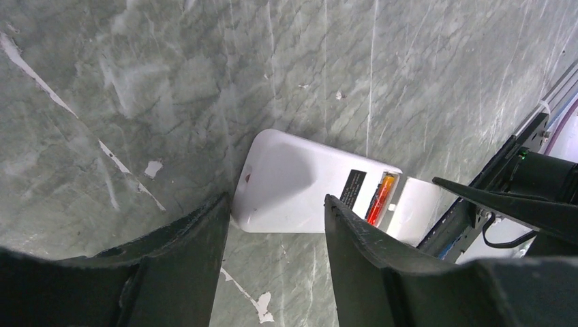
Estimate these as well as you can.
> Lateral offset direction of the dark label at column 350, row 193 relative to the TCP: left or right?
right
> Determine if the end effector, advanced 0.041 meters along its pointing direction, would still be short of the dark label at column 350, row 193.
no
